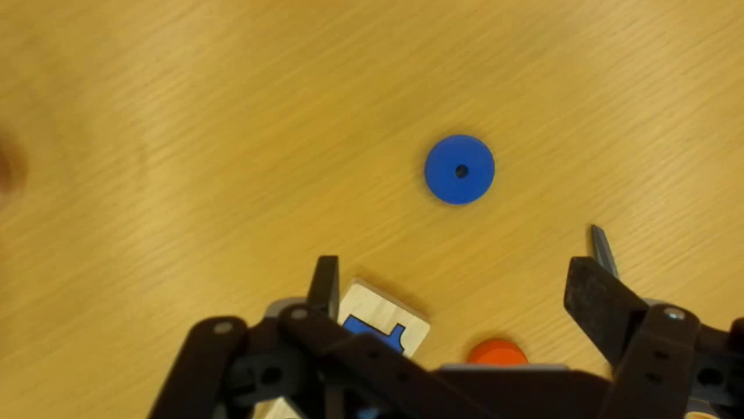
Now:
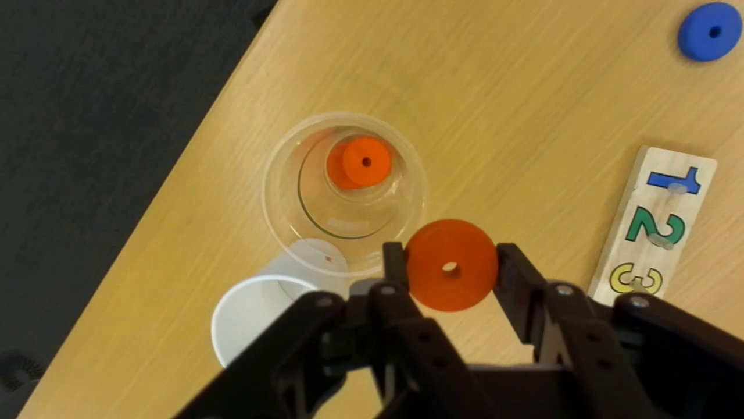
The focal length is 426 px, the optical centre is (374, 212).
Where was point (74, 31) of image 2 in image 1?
out of view
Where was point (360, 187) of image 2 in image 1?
out of view
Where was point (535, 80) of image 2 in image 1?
[243, 144]
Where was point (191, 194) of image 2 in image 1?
out of view
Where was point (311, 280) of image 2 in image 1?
out of view
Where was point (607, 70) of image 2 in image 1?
[335, 167]
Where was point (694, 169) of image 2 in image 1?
[401, 327]
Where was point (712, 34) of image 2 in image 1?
[459, 173]
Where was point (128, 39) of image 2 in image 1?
out of view
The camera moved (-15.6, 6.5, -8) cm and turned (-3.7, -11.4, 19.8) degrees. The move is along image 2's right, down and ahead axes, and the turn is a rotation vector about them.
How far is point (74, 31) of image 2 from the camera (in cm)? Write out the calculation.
In image 1: out of view, so can't triangulate
Depth ~ 132.2 cm
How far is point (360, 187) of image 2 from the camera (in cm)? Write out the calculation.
In image 1: out of view, so can't triangulate
Depth ~ 34.0 cm
